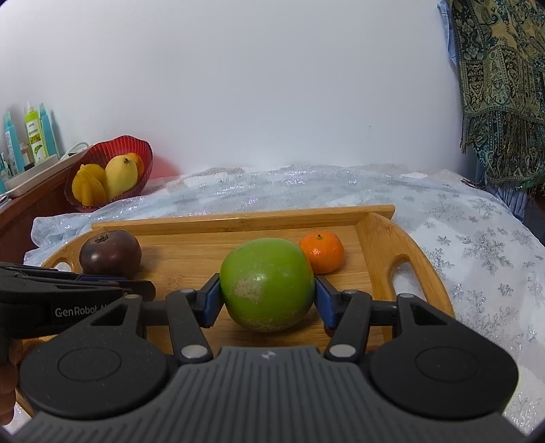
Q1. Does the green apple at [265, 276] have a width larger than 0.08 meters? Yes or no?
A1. no

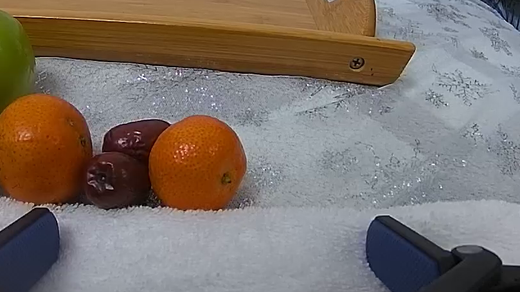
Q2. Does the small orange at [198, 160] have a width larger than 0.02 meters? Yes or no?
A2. yes

